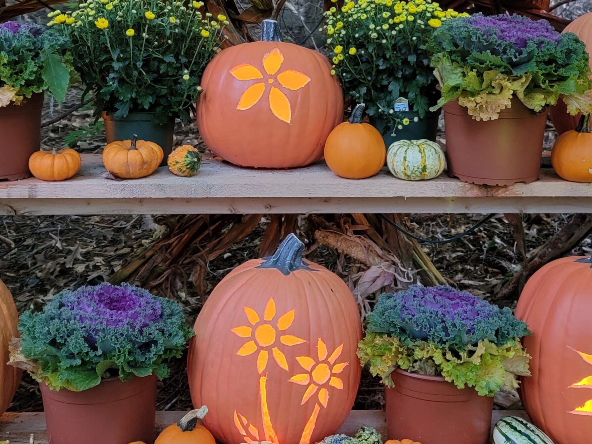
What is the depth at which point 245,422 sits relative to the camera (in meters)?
2.26

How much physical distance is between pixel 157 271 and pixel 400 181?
1.33 metres

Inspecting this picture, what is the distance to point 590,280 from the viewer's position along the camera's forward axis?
7.49ft

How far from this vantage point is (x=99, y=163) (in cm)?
265

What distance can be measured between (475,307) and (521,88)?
67 centimetres

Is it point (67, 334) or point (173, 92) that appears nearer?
point (67, 334)

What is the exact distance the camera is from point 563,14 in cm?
529

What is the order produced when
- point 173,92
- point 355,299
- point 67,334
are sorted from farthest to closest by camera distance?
1. point 355,299
2. point 173,92
3. point 67,334

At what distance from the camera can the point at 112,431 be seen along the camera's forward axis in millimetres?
2204

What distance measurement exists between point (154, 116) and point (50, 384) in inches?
36.9

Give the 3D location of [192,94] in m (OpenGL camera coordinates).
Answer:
(-0.35, 0.43, -2.48)

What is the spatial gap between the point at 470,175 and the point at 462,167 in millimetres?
39

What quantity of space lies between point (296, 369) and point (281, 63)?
983 millimetres

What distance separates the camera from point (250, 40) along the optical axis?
3388mm

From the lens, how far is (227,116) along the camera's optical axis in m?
2.41

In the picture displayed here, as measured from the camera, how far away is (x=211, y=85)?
8.05ft

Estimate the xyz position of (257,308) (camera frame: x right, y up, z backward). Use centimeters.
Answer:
(-12, -26, -223)

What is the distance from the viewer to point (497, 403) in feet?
9.77

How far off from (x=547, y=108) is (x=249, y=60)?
0.94 m

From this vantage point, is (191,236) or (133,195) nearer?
(133,195)

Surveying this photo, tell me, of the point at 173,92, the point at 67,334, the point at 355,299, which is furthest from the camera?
the point at 355,299

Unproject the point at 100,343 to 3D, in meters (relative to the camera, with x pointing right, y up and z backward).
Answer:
(-0.55, -0.34, -2.06)
